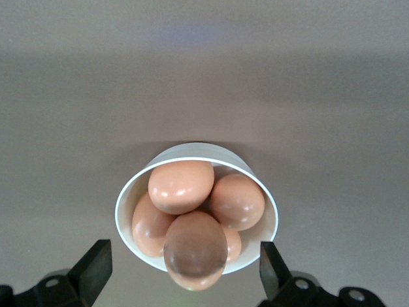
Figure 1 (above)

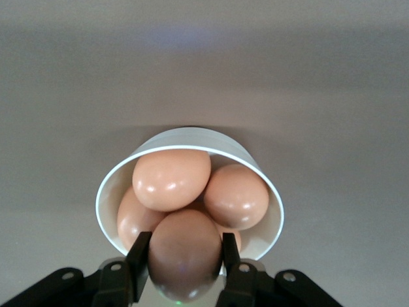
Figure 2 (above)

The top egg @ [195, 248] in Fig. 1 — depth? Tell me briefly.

15.1 cm or so.

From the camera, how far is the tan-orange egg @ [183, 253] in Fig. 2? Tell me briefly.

The tan-orange egg @ [183, 253] in Fig. 2 sits about 12.6 cm away.

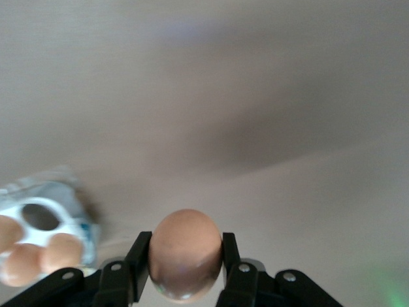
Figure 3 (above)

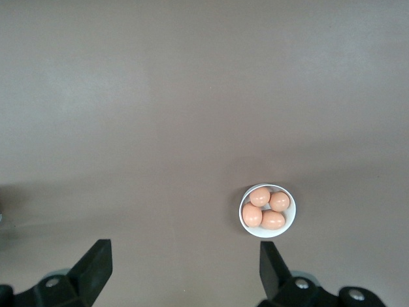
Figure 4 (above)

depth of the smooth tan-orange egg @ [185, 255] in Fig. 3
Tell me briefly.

Depth: 12.8 cm.

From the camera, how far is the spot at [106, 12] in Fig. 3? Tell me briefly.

20.5 cm.

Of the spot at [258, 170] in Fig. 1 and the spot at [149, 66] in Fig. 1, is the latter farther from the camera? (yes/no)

No.

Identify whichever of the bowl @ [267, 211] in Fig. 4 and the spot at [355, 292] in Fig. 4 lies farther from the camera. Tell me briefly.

That's the bowl @ [267, 211] in Fig. 4.

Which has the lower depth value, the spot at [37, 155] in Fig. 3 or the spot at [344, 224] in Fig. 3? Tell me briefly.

The spot at [37, 155] in Fig. 3, I think.

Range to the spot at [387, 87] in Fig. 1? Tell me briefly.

I'd estimate 17.6 cm.

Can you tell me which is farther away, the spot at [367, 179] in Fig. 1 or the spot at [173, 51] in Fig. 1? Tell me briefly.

The spot at [367, 179] in Fig. 1 is farther.

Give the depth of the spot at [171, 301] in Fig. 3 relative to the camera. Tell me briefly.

I'd say 12.9 cm.

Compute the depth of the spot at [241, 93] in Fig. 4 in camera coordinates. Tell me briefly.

It's 52.6 cm away.

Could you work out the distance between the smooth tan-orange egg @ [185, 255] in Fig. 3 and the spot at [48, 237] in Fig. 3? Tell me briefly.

My estimate is 21.5 cm.

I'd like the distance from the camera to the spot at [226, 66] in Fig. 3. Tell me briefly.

22.9 cm from the camera.

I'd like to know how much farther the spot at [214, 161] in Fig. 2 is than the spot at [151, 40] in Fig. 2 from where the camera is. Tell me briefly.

It's 2.7 cm farther away.

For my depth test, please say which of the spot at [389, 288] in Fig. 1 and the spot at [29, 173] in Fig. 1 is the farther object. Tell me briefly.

Probably the spot at [389, 288] in Fig. 1.

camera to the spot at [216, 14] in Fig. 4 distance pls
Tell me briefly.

Looks like 50.0 cm.

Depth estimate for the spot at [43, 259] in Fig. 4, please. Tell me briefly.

About 59.8 cm.

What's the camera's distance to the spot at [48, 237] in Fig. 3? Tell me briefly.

Estimated at 26.8 cm.

